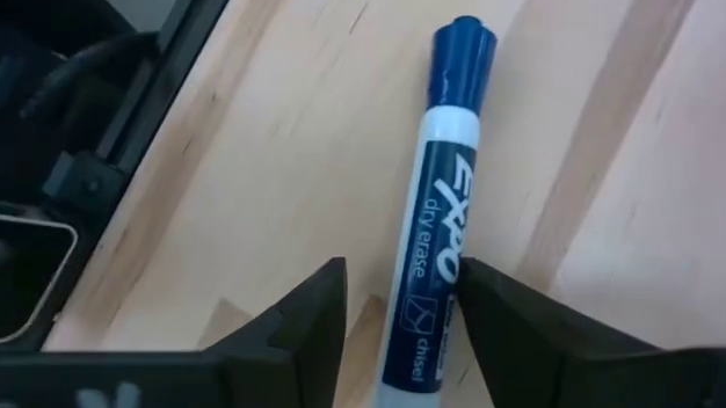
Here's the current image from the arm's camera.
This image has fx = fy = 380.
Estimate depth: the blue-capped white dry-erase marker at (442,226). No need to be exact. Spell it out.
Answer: Eight centimetres.
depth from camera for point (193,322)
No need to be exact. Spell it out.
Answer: Eleven centimetres.
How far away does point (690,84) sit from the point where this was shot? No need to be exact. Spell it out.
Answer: Nine centimetres.
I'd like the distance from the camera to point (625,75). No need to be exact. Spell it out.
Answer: Nine centimetres.
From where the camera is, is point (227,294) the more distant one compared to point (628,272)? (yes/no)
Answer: Yes.
